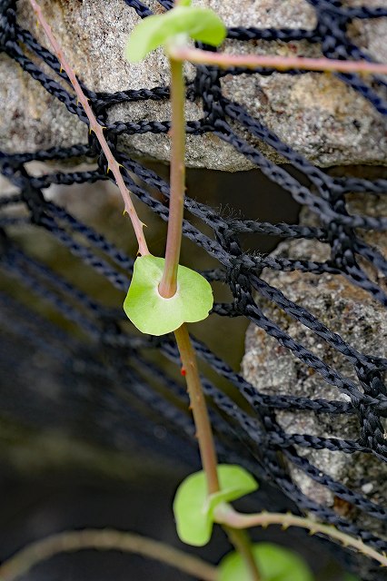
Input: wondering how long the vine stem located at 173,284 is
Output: Around 5.7 inches.
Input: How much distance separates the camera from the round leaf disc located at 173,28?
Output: Around 7.8 inches.
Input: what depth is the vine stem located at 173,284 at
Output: Around 9.4 inches.
